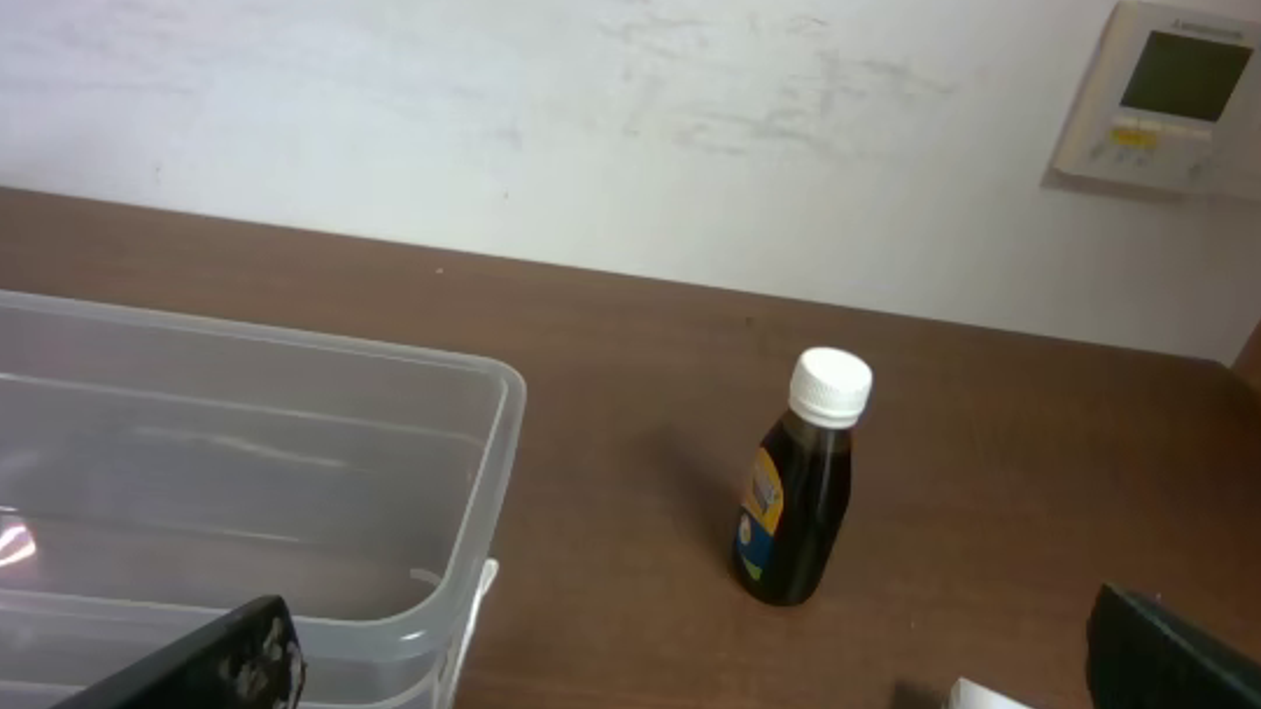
The depth of the dark bottle is 31.3 cm.
A gripper closing on the dark bottle needs an opening of about 3.9 cm.
A gripper closing on the white cap needs an opening of about 2.9 cm.
Looking at the thermostat and the container seen at 187,465, the one further back is the thermostat.
